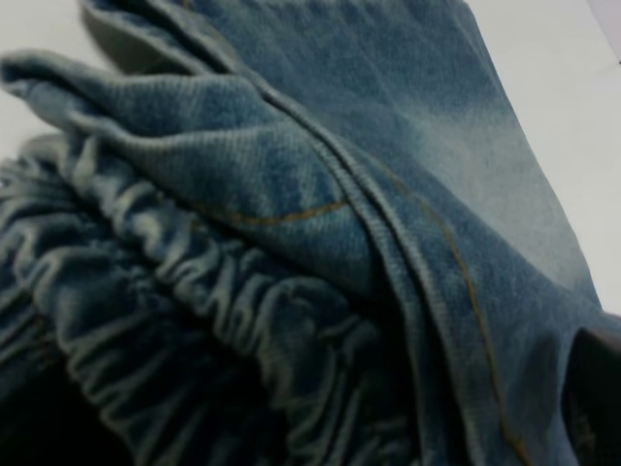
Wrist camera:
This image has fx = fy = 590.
Question: Distance of the spot at (400, 447) from camera < 0.061 metres? (yes/no)
Answer: No

Question: Please compute the straight-line distance between the spot at (367, 430) and the spot at (400, 447).
Answer: About 0.006 metres

Question: What depth does the camera see the spot at (367, 430) at?
Answer: About 0.086 metres

Question: depth from camera for the spot at (377, 447)
Answer: About 0.083 metres

Question: What distance is there between the spot at (362, 446) and the spot at (377, 447)?
Answer: About 0.002 metres

Question: depth of the spot at (362, 446)
Answer: About 0.083 metres

Question: How far is the spot at (356, 408) from me, looking through this camera?
Answer: About 0.091 metres

